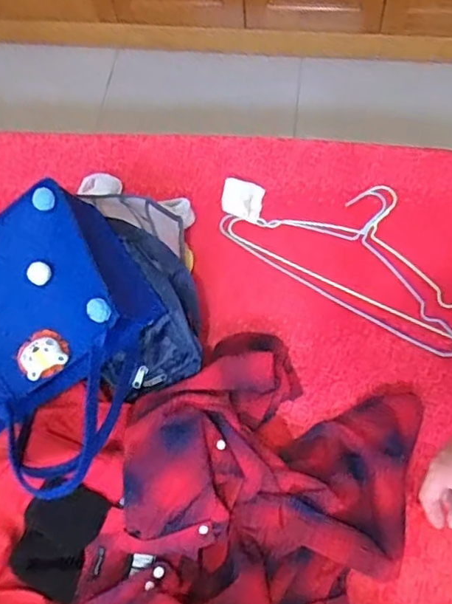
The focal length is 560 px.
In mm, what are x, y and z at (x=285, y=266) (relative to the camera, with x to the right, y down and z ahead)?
(102, -60, 952)

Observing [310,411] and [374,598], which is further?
[310,411]

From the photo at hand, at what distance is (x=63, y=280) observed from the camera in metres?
0.725

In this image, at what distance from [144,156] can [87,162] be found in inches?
4.21

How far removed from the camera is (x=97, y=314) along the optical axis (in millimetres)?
680

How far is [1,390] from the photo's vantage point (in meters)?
0.718

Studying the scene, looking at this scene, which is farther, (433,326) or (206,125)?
(206,125)

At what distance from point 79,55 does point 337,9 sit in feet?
3.116

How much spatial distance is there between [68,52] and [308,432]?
1797mm

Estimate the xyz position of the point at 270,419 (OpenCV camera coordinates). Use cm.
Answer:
(6.7, 17.2, 82.3)

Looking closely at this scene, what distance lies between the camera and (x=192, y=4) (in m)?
1.779

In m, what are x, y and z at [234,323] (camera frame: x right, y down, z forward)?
(0.016, 0.036, 0.922)

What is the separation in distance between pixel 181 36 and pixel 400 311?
4.648ft

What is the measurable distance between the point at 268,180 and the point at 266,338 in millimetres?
329

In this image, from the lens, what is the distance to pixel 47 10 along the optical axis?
6.104ft

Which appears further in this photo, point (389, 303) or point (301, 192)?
point (301, 192)

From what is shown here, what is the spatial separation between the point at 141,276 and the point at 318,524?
39.5cm

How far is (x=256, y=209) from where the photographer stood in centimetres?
99.9

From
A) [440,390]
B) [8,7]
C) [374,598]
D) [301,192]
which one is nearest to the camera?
[374,598]

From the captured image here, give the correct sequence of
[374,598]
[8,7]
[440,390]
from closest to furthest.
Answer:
1. [374,598]
2. [440,390]
3. [8,7]

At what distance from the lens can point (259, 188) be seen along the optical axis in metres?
1.017

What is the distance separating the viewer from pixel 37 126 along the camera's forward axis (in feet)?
6.493

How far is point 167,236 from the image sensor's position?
889 millimetres
